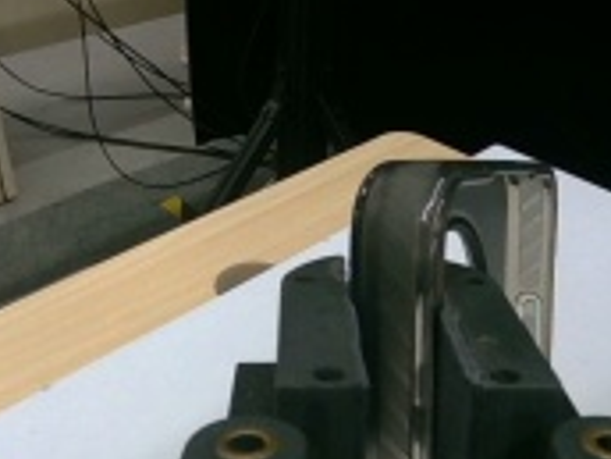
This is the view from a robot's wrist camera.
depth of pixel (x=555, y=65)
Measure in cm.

117.4 centimetres

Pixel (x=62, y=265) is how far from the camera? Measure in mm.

1586 millimetres

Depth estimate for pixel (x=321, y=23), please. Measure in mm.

1464 millimetres

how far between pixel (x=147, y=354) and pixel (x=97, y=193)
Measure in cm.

147.0 centimetres

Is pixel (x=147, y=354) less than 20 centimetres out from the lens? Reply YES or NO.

NO

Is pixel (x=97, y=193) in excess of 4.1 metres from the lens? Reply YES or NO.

NO

